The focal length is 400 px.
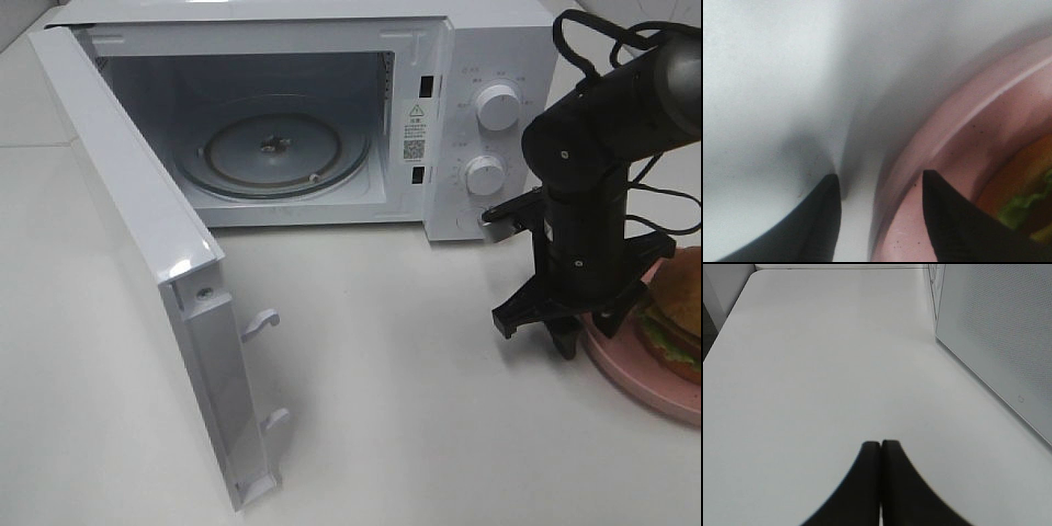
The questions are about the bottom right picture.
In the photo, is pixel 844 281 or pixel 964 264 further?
pixel 844 281

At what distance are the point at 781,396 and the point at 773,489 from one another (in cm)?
9.5

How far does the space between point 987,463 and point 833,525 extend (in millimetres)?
269

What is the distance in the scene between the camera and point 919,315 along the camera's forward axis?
456 mm

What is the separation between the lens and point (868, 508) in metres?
0.082

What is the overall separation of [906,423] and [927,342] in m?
0.111

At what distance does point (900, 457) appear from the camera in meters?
0.108

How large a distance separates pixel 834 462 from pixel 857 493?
244 mm

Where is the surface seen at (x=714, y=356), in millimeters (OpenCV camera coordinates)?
(-163, -38, 413)

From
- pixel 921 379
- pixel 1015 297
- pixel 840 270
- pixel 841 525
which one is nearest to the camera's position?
pixel 841 525

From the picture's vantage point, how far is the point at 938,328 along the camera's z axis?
407 mm

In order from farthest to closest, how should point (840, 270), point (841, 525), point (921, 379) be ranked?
point (840, 270)
point (921, 379)
point (841, 525)

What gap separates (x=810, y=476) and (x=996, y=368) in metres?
0.175

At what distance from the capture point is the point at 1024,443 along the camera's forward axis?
0.339m

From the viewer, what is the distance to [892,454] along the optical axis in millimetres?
109

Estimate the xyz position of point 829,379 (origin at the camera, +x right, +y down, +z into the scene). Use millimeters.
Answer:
(-46, -15, 392)

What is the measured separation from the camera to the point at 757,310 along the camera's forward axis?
0.464 metres

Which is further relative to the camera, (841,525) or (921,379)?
(921,379)

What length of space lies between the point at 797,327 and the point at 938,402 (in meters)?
0.179

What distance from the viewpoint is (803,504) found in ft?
0.994

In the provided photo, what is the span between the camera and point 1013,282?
282 mm

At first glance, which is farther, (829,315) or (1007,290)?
(829,315)

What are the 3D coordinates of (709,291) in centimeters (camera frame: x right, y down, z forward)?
(-18.3, -11.2, 45.0)
